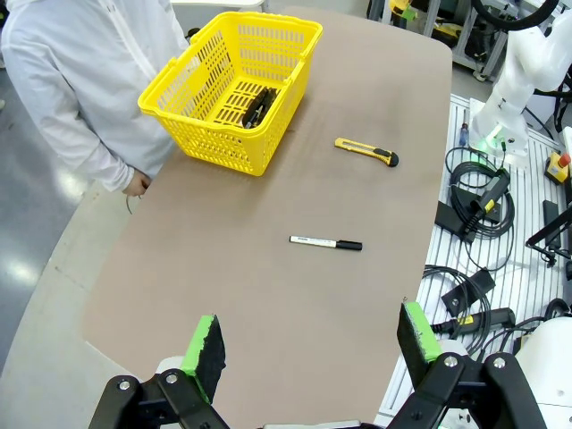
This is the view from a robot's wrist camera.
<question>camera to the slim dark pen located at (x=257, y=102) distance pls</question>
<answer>71.2 cm</answer>
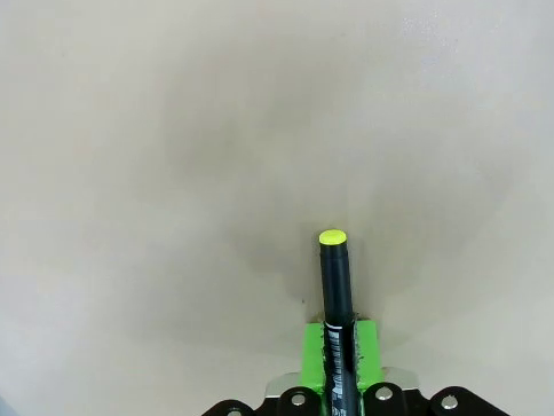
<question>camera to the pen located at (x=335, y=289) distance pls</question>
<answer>13.8 cm</answer>
